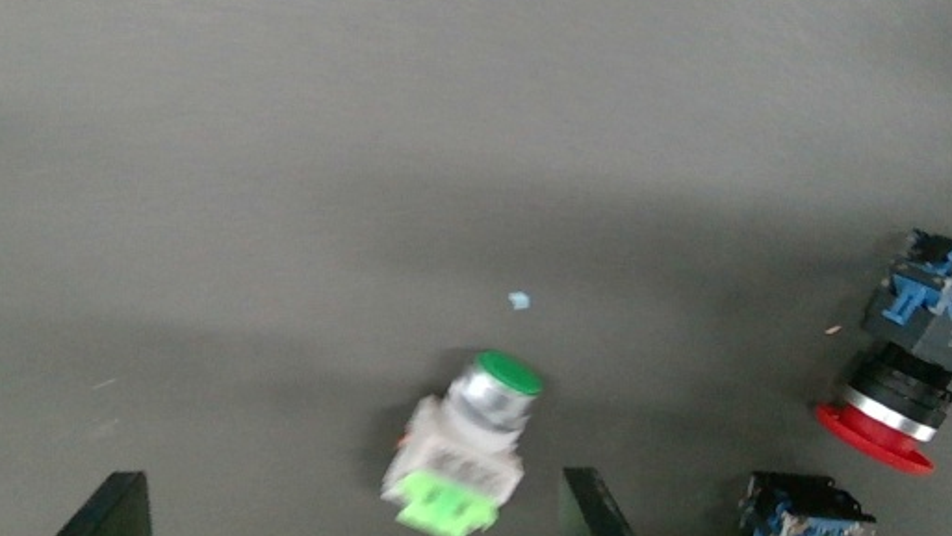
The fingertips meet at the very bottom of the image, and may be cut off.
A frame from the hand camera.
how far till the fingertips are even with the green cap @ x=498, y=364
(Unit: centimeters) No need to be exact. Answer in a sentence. Moving straight along its axis, the tool tip reaches the level of the green cap @ x=498, y=364 after 9 cm.
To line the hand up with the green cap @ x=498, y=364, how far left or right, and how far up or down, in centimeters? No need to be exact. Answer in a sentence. The lateral and vertical move bringing the gripper in line with the green cap @ x=498, y=364 is 4 cm right and 1 cm up.
